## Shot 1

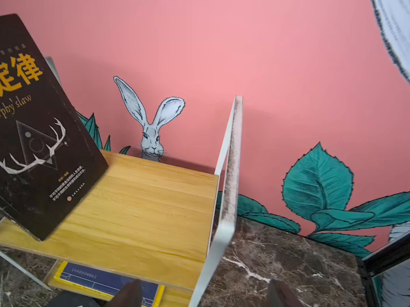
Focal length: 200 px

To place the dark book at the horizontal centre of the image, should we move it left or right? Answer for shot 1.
right

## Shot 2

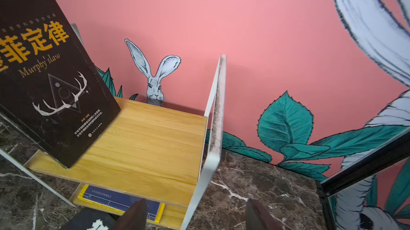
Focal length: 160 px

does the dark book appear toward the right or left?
left

